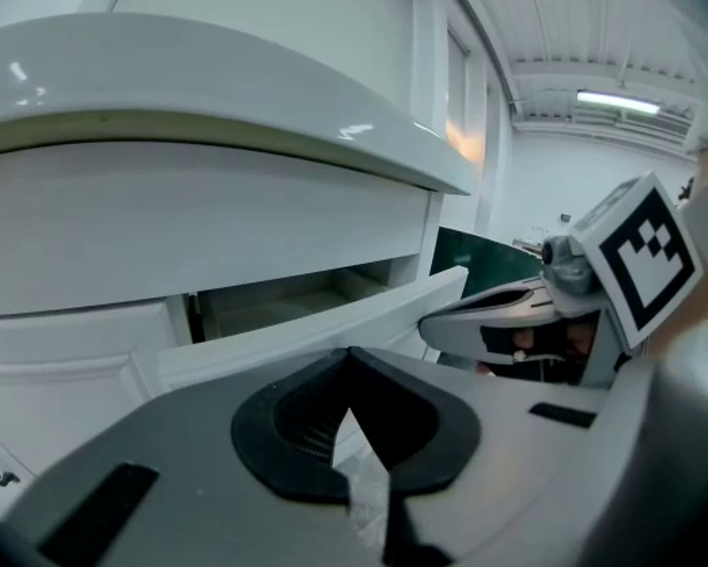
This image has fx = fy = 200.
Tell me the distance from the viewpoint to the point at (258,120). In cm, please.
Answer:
6.8 cm
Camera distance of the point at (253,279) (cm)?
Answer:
13.4 cm
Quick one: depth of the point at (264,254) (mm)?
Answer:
133 mm
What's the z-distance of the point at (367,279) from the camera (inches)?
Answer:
13.5 in
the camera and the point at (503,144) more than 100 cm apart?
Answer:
yes
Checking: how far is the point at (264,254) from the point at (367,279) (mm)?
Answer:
225 mm
